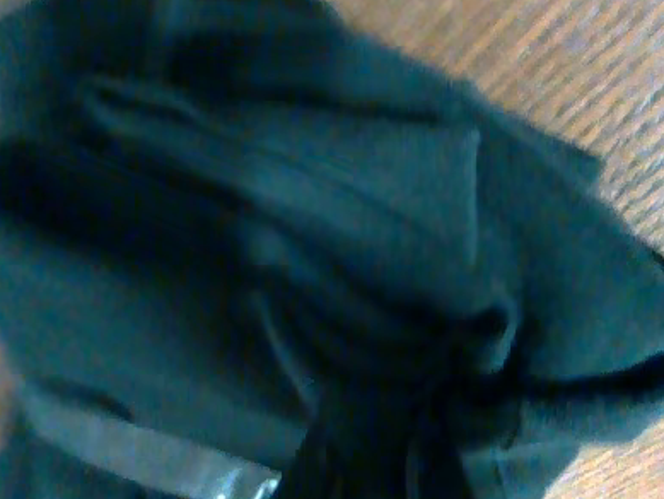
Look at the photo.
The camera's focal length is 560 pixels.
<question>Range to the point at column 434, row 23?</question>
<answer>Approximately 10.1 cm.</answer>
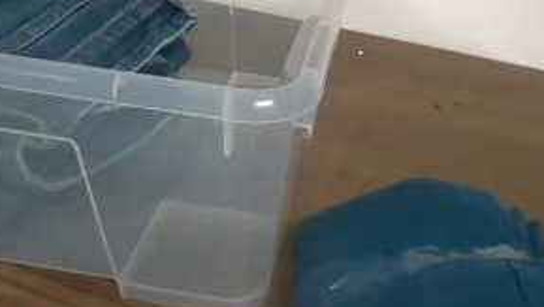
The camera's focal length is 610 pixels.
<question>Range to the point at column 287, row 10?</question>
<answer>Approximately 45.2 cm.</answer>
